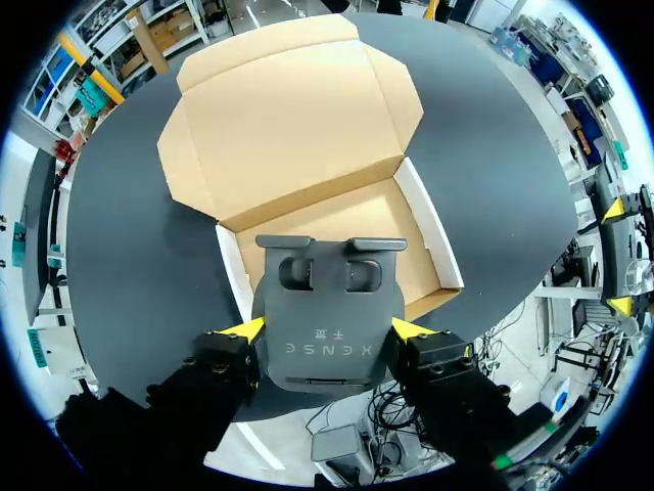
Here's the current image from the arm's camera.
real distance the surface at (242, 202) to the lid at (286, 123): 0.080 meters
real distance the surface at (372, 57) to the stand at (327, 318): 0.230 meters
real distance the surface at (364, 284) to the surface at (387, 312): 0.018 meters
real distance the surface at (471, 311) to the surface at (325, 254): 0.221 meters
